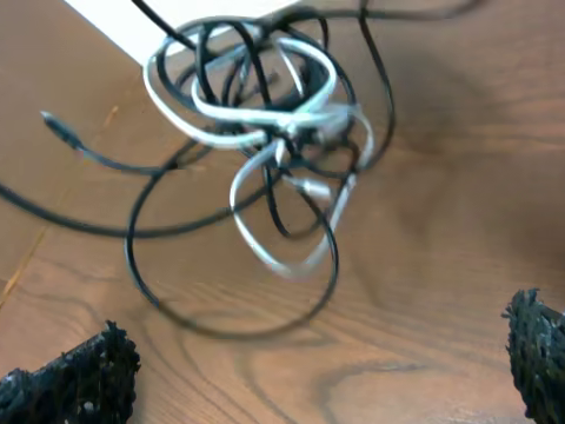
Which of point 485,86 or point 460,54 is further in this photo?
point 460,54

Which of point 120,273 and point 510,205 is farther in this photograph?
point 120,273

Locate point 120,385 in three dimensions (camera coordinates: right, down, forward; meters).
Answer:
(-0.038, 0.040, 0.091)

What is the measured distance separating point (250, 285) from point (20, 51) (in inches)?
31.02

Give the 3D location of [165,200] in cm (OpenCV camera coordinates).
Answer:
(-18.0, -1.7, 60.4)

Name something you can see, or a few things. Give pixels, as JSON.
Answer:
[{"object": "white cable", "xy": [231, 114]}]

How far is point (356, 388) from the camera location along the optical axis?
29.1 cm

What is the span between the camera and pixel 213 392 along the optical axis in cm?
37.3

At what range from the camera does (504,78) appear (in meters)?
0.34

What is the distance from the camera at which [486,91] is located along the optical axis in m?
0.34

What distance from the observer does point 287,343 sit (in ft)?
1.14

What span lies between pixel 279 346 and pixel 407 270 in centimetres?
13.7

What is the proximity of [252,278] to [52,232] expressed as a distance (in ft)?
2.01

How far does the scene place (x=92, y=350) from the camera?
8.2cm

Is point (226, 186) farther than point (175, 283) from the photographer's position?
Yes

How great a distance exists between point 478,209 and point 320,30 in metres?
0.40

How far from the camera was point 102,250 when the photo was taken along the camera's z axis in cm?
65.3

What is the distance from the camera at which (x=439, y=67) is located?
389 mm
